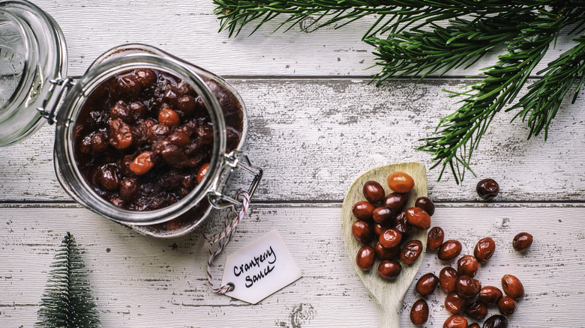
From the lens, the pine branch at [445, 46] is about 31 cm away.
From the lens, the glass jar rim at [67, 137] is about 28 cm away.
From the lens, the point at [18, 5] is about 31 cm away.
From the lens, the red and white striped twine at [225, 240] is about 35 cm away.
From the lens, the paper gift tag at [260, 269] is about 36 cm away.
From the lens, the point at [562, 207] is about 36 cm away.
